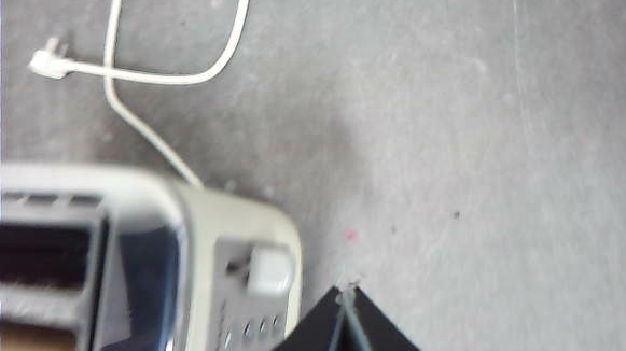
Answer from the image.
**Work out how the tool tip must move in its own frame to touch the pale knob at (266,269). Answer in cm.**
Shift 5.3 centimetres left, 7.5 centimetres down and 15.0 centimetres forward.

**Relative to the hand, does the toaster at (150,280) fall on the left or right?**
Left, no doubt.

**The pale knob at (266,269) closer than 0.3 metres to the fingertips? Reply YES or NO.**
YES.

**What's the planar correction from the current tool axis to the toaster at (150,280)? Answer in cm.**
In the tool frame, pointing the fingers straight at the toaster at (150,280) calls for a shift of 10.4 centimetres left and 5.6 centimetres down.

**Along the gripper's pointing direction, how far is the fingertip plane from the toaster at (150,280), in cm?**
Something like 10.4 centimetres.

